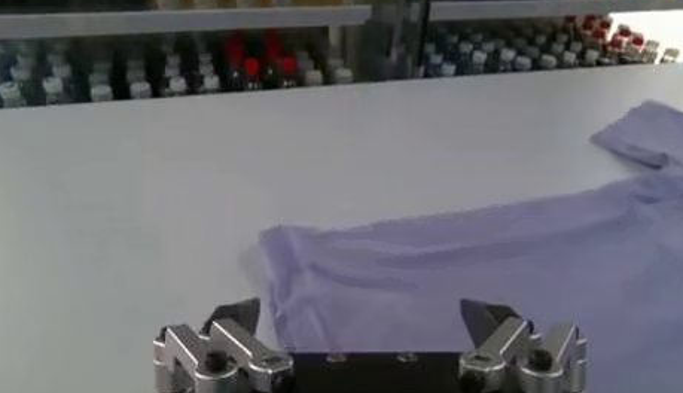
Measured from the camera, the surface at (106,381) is 22.7 cm away.
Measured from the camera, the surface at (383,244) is 31.9 cm away.
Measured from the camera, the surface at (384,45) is 100.9 cm away.
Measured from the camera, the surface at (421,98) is 49.8 cm away.
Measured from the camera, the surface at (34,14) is 81.1 cm away.
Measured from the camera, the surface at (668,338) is 27.4 cm away.
